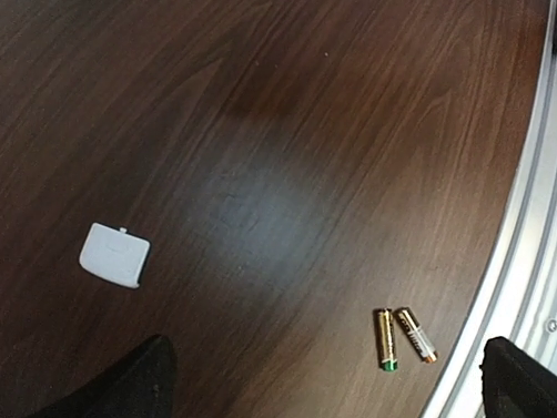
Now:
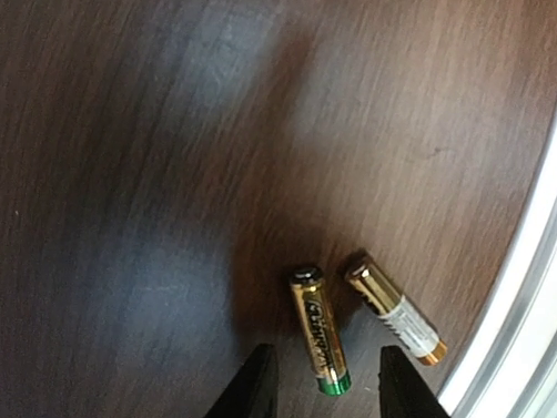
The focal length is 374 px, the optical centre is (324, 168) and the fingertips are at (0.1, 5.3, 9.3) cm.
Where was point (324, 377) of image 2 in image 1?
[389, 360]
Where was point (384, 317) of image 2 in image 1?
[410, 333]
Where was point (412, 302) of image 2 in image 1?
[423, 329]
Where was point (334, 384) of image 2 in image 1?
[390, 364]
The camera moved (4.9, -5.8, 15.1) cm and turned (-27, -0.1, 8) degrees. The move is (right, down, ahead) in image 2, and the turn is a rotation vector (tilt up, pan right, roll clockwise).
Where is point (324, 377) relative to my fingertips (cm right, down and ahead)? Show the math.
Same point in image 1: (389, 360)
Lens distortion: large, but it mostly cancels out here
Corrected for the turn = (389, 360) rotated by (27, 0.1, -8) degrees = (394, 160)
Disparity in y = 160 − 377 = -217 px
Pixels from centre = 160 − 168 = -8 px
Depth = (focal length × move down − pixels from centre × move ahead) / disparity = (374 × (-5.8) − (-8) × 15.1) / (-217) = (-2169.2 − (-120.8)) / (-217) = -2048.4 / (-217) = 9.4 cm
Right of the camera ≈ 0.0 cm
Down from the camera ≈ 5.9 cm
From the fingertips = (right, down, depth) − fingertips = (0.0, 5.9, 9.4) − (0.1, 5.3, 9.3) = (-0.1, 0.6, 0.1) cm
Is that point where the fingertips would close? yes
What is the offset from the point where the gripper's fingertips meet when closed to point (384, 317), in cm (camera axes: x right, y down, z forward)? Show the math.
Same point in image 1: (410, 333)
Lens distortion: too large to triangulate
Depth ≈ 10.3 cm
Right of the camera ≈ 1.8 cm
Down from the camera ≈ 4.4 cm
From the fingertips = (right, down, depth) − fingertips = (1.8, 4.4, 10.3) − (0.1, 5.3, 9.3) = (1.7, -0.9, 1.0) cm
Is that point where the fingertips would close? maybe
